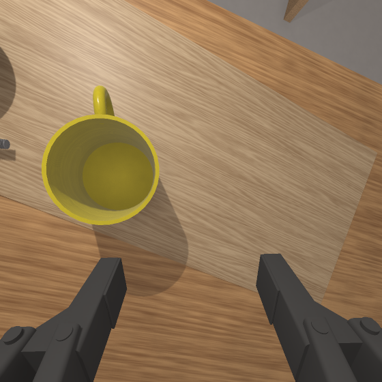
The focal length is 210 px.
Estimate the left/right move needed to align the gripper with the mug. Left by 100 mm.
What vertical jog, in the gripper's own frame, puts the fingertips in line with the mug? Up by 4 mm.
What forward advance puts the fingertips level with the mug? 155 mm.
